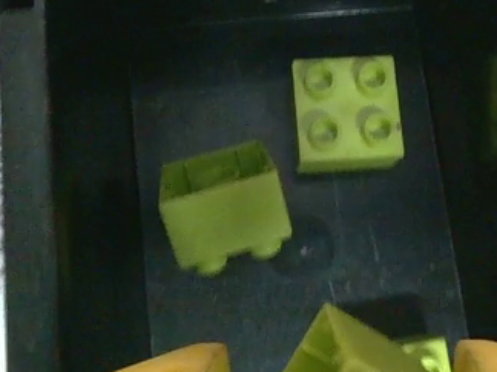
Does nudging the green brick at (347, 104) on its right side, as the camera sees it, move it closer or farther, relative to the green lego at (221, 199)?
Closer.
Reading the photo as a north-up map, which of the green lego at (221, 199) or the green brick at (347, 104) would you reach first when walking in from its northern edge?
The green brick.
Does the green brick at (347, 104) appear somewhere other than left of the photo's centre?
Yes.
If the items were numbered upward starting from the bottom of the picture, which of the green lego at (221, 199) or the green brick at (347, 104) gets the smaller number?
The green lego.
